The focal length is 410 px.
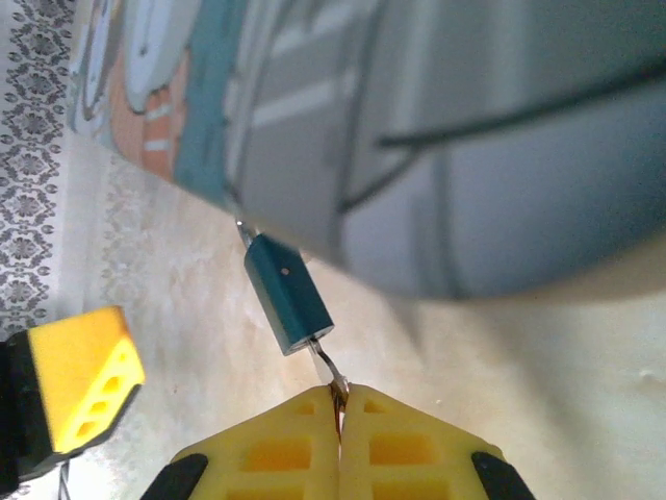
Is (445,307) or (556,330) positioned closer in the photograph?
(556,330)

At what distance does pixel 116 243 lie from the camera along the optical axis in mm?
406

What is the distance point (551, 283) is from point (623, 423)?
2.7 centimetres

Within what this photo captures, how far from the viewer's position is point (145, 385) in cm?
29.3

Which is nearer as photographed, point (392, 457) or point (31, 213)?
point (392, 457)

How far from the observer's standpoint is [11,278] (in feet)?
1.828

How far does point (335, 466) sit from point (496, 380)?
46 mm

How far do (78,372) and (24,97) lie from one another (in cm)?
59.6

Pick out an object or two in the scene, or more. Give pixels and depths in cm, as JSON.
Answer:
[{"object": "thin silvery key", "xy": [341, 389], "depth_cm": 8.8}]

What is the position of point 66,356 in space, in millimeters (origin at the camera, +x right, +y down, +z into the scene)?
(-113, 43, 172)

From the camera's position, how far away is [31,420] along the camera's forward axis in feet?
0.573

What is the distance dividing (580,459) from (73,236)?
68.7 centimetres

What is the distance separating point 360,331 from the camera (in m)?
0.124

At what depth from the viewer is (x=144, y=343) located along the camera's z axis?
0.998 ft

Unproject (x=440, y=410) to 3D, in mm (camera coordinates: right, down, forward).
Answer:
(26, 38, 100)

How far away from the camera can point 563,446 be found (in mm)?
78

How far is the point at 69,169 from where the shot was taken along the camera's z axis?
0.607m
